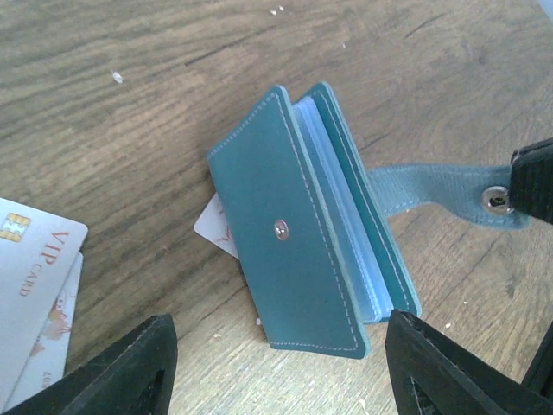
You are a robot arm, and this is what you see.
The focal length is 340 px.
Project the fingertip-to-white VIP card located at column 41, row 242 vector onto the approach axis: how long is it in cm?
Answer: The remaining forward travel before the fingers are even with the white VIP card located at column 41, row 242 is 5.7cm.
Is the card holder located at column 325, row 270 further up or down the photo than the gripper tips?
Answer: In the photo, the card holder located at column 325, row 270 appears further up.
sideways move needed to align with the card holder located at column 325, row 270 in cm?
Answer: With respect to the gripper tips, the lateral displacement of the card holder located at column 325, row 270 is 1.6cm to the right.
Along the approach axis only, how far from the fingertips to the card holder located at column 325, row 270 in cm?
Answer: The fingertips would draw level with the card holder located at column 325, row 270 after a forward move of 3.2cm.
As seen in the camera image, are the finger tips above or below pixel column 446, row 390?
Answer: The finger tips appear above pixel column 446, row 390 in the camera image.
